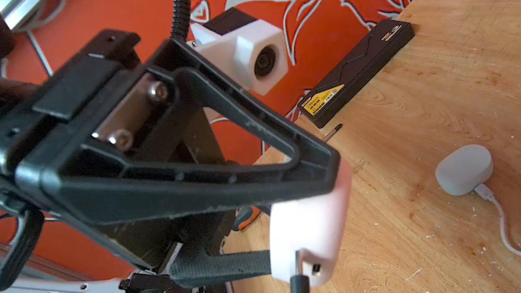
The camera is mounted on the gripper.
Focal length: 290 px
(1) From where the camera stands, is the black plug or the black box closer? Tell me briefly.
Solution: The black plug.
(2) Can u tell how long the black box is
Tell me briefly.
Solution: Around 25.4 cm long.
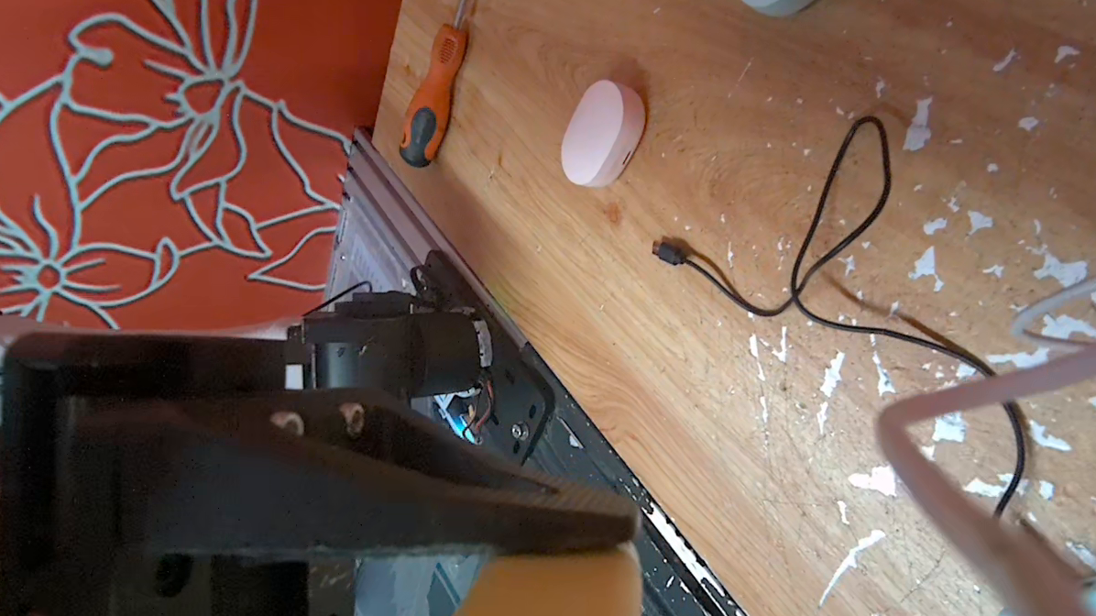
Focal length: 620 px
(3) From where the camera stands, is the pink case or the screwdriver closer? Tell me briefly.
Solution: The pink case.
